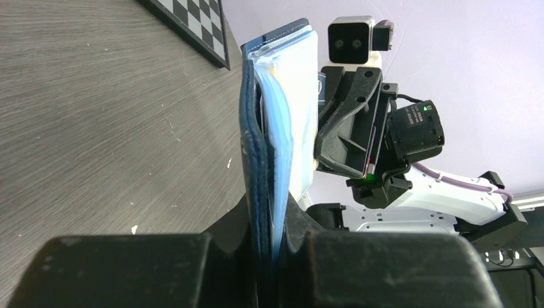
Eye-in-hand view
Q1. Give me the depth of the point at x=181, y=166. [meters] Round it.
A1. approx. 0.38 meters

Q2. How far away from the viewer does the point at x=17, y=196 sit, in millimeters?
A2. approx. 203 millimeters

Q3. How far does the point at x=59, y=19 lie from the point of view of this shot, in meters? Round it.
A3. approx. 0.27 meters

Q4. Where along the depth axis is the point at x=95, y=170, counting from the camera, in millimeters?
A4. approx. 264 millimeters

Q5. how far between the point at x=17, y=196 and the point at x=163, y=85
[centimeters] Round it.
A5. approx. 23 centimeters

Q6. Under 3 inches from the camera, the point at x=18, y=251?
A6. nope

